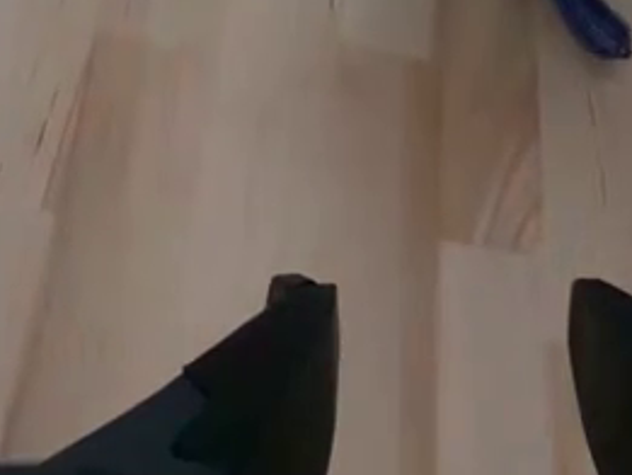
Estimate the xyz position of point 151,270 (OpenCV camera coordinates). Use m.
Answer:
(-0.055, 0.011, 0.276)

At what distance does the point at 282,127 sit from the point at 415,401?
0.376 ft

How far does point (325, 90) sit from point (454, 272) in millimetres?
89

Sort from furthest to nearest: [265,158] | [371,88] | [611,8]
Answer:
[611,8]
[371,88]
[265,158]

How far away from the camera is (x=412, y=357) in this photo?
0.949 feet

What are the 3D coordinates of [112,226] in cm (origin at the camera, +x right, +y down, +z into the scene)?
(-6.9, -0.4, 27.8)

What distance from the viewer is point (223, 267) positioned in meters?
0.282

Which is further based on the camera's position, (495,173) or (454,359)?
(495,173)

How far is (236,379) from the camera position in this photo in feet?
0.247

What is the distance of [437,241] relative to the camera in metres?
0.307

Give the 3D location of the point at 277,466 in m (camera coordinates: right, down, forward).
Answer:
(-0.003, 0.021, 0.073)

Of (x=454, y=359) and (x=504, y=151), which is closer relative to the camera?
(x=454, y=359)

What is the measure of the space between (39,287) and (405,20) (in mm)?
184

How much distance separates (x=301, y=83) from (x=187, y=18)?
0.051 m

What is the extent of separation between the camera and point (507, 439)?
0.289m

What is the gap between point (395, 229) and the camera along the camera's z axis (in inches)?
11.96

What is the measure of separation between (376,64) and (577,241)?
0.113 meters

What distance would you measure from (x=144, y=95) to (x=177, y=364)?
10.0 cm

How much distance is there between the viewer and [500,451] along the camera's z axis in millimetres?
287

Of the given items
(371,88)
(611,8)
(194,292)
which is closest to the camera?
(194,292)

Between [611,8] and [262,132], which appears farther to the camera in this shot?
[611,8]

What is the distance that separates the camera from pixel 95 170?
0.282m

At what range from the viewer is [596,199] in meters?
0.333
